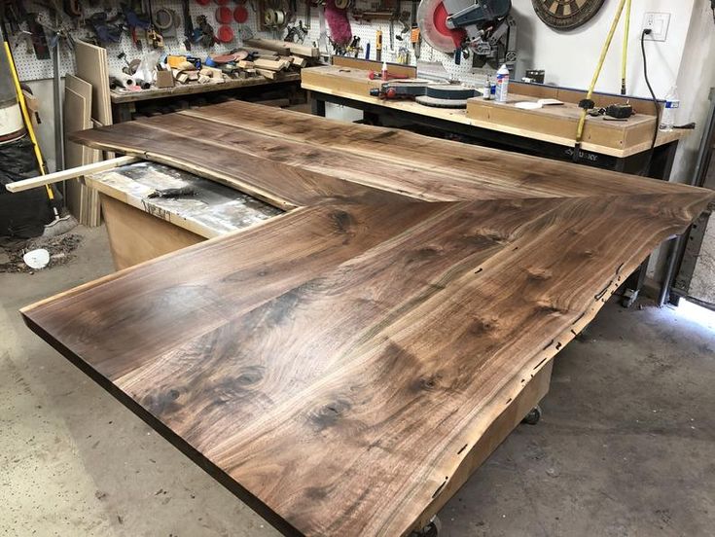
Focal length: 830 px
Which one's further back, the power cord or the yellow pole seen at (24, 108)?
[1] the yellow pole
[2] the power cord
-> 1
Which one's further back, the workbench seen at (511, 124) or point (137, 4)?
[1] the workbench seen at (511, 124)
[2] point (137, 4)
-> 2
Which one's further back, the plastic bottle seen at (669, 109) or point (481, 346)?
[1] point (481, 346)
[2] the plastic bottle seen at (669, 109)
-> 2
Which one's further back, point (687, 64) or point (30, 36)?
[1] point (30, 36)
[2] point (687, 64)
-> 1
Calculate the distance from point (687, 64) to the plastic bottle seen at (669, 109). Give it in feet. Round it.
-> 1 ft
